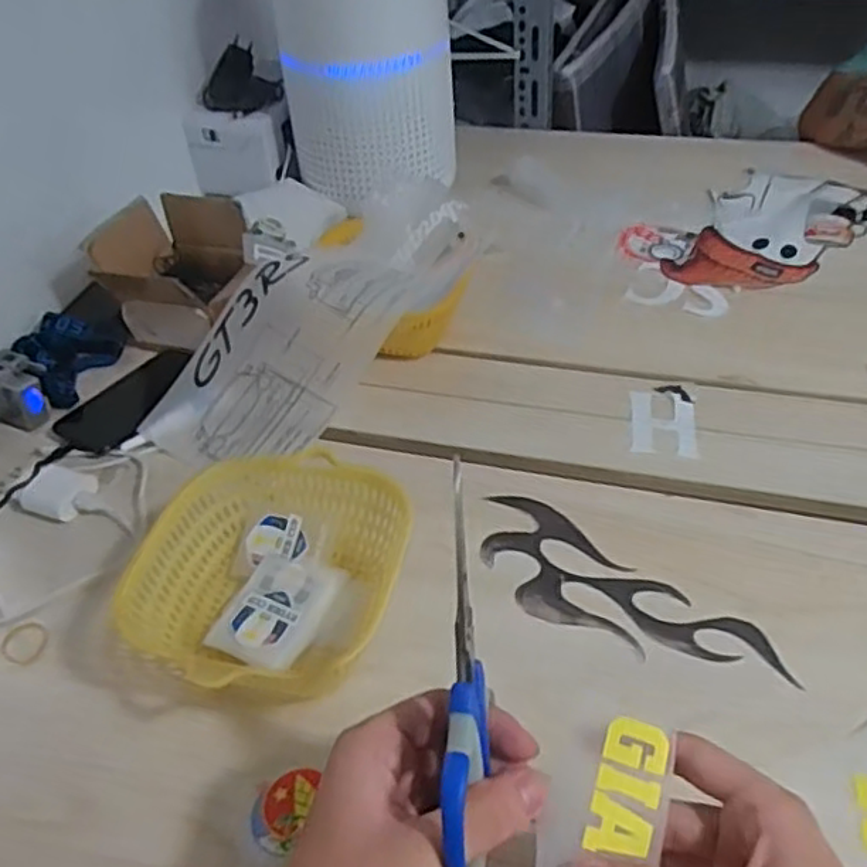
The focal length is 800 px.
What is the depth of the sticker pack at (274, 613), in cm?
52.6
